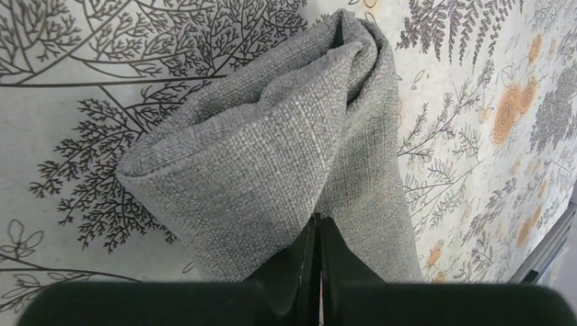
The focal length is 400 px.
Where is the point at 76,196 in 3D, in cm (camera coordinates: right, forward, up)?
(-5.0, 9.9, -0.8)

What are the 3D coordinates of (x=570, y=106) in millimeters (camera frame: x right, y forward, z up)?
(313, 413, 63)

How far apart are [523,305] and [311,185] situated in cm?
8.3

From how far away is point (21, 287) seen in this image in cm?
9.7

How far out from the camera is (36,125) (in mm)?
89

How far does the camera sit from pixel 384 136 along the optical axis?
0.465ft

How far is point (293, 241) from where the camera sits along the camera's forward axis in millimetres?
112

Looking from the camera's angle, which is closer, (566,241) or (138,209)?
(138,209)

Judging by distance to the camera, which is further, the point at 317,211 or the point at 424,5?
the point at 424,5

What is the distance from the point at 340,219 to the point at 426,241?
0.13 meters

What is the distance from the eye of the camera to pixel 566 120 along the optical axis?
418 mm

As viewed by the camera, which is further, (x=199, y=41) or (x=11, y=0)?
(x=199, y=41)

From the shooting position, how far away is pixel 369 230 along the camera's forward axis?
15.7 centimetres

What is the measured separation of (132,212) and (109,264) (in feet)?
0.05

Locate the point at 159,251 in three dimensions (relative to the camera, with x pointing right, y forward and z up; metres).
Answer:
(-0.037, 0.118, -0.026)

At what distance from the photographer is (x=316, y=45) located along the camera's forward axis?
0.12m

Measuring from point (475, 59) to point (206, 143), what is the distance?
0.604 ft

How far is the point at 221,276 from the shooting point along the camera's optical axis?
0.12 metres

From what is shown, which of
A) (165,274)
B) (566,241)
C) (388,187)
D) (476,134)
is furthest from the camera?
(566,241)

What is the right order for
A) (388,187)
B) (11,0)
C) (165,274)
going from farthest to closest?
(388,187) > (165,274) > (11,0)

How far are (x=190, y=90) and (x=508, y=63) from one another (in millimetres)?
233

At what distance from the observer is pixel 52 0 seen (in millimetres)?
85

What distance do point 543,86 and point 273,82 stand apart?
1.029ft
